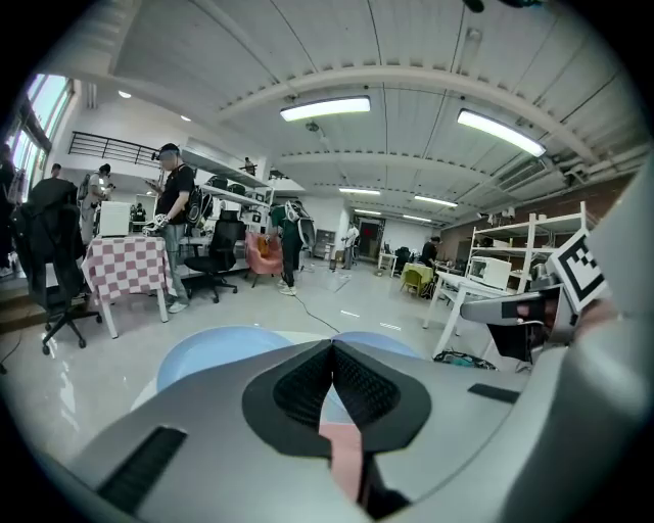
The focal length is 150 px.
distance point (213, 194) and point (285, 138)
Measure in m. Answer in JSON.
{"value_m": 1.81}
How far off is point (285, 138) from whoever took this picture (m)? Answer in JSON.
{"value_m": 2.55}
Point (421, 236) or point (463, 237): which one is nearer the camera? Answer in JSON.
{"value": "point (463, 237)"}
